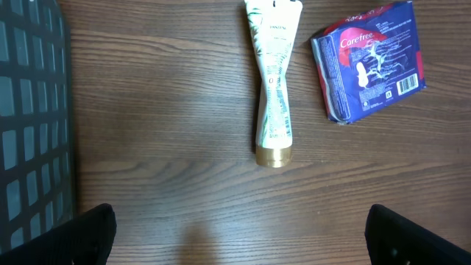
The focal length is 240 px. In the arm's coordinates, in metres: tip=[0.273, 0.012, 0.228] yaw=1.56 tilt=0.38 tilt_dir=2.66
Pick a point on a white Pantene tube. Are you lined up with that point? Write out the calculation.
White Pantene tube: at (272, 15)
Going straight down, the gripper lands at: (204, 137)
Offset right in the image: about 0.078 m
Offset up in the image: about 0.151 m
Image right, in the arm's axes = (cos(yaw), sin(yaw)) = (cos(1.56), sin(1.56)) = (0.011, 1.000)
Image up, in the arm's axes = (-sin(yaw), cos(yaw)) = (-1.000, 0.011)
Move = offset right * image right + offset up * image up = 0.078 * (0.011, 1.000) + 0.151 * (-1.000, 0.011) = (-0.150, 0.080) m
New position = tip + move = (0.273, 0.012) + (-0.150, 0.080) = (0.123, 0.092) m
Length of the move = sqrt((-0.150)^2 + 0.080^2) = 0.170 m
Lined up (within 0.02 m)? 0.170 >= 0.02, so no
